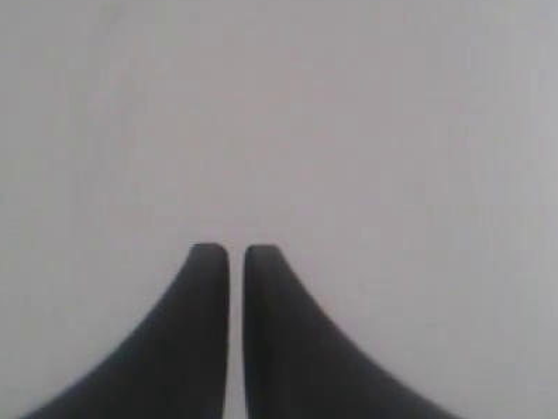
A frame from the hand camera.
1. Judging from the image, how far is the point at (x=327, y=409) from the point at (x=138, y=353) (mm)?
24
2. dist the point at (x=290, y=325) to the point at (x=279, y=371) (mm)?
10
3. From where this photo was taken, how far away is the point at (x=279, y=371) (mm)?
76
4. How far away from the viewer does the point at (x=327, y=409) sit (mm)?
66
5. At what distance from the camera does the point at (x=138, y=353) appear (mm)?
79
